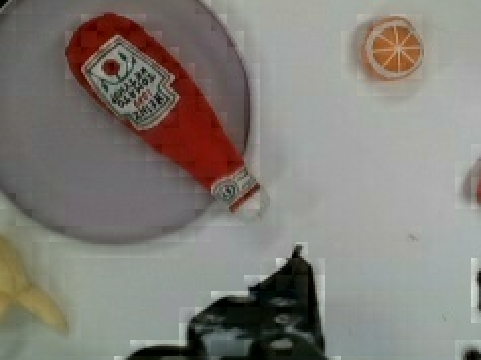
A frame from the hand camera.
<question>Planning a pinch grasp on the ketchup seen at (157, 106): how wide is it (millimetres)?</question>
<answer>60</answer>
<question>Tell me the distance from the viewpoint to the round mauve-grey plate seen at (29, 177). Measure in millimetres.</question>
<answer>542</answer>
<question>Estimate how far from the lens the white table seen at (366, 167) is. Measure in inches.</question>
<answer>21.9</answer>
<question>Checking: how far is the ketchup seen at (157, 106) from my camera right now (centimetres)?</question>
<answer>50.4</answer>
